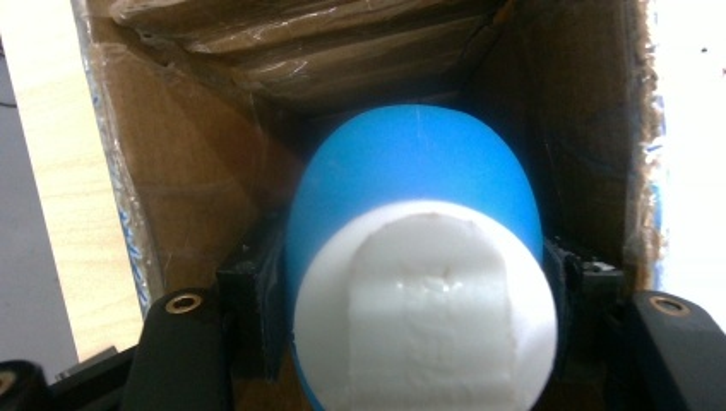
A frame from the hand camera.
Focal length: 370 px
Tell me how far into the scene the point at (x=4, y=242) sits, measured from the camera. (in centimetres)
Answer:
101.2
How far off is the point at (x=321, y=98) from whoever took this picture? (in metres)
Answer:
0.175
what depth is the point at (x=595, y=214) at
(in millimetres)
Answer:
74
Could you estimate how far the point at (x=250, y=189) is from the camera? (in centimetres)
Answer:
12.9
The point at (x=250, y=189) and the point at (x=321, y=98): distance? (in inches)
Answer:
2.6
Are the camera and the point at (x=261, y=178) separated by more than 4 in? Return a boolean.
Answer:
True
